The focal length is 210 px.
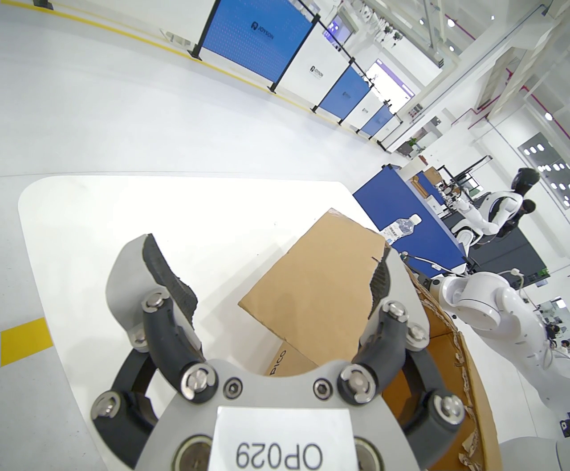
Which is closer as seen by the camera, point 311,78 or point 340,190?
point 340,190

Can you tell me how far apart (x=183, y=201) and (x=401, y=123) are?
23.695ft

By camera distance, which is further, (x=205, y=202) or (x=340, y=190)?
(x=340, y=190)

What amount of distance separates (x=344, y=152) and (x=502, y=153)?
484.2 cm

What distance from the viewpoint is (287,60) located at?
3.00 metres

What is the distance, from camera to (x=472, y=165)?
16.686ft

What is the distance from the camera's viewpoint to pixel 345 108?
472.8cm

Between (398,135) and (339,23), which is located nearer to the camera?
(339,23)

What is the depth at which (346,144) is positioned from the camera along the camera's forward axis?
4398mm

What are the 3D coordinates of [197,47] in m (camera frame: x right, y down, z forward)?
(-0.890, -2.151, 2.260)

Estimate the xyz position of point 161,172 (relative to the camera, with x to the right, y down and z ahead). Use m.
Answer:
(-0.653, -0.383, 1.195)

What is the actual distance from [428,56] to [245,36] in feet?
16.80

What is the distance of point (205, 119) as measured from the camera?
1760 mm

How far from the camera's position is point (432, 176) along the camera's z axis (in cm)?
306.6

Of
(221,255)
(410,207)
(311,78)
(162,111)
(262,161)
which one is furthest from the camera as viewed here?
(311,78)

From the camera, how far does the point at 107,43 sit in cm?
150.9

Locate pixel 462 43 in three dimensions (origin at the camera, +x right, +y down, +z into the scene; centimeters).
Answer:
(440.0, -464.0, 443.7)

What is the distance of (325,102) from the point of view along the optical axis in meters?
4.23

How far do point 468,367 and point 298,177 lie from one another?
2.12 metres

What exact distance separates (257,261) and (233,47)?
3182 mm

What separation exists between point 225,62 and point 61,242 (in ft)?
10.65

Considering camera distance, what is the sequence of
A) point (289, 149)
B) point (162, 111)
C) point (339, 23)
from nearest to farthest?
point (162, 111), point (289, 149), point (339, 23)

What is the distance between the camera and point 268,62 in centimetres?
288.2
